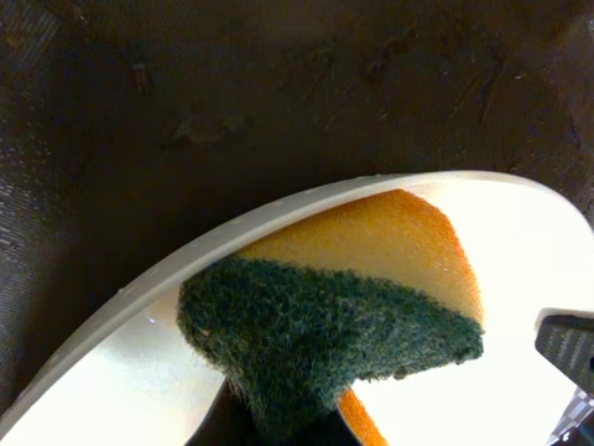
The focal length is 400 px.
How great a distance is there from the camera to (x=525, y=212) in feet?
0.375

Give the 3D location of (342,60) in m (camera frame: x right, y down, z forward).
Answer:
(0.008, -0.031, 0.077)

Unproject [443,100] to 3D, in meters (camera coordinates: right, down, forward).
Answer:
(0.033, -0.028, 0.093)

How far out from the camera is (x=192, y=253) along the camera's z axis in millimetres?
74

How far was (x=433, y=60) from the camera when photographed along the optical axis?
8.7 centimetres

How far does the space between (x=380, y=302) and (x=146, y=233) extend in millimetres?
48

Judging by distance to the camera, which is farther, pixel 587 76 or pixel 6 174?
pixel 587 76

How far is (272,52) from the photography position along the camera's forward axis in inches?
2.75

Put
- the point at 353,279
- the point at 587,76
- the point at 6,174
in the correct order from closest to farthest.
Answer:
the point at 6,174 → the point at 353,279 → the point at 587,76

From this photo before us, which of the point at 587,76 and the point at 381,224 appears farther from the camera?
the point at 587,76

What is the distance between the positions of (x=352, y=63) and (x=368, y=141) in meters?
0.017

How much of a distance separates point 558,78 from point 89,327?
0.126m

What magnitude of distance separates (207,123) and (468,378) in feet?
0.468

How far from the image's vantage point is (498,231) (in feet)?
0.392

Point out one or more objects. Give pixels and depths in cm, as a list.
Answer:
- sponge [338,323]: 7.8 cm
- plate [524,259]: 12.9 cm

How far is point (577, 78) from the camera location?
111 millimetres

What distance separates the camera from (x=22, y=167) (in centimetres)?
6.0

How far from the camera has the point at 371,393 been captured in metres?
0.133
